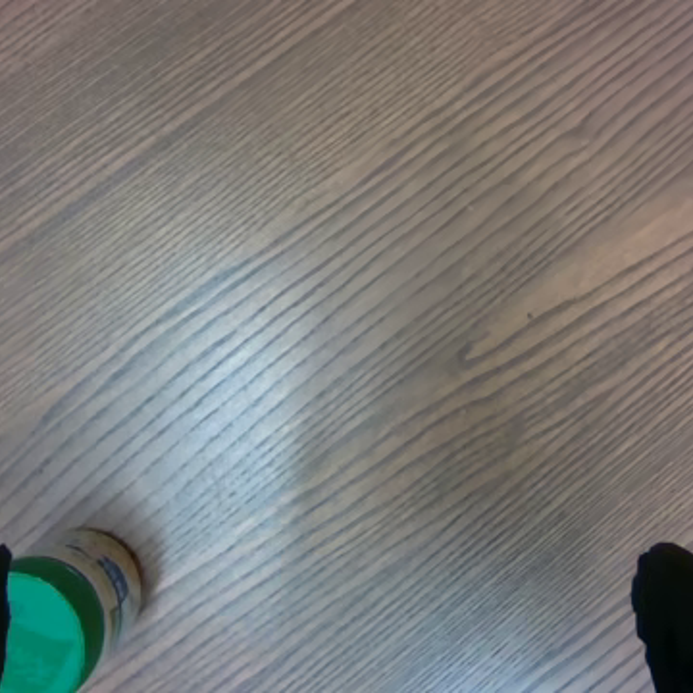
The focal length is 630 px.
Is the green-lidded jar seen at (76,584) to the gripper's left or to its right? Pretty sure it's left.
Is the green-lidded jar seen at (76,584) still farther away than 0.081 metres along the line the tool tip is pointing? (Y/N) Y
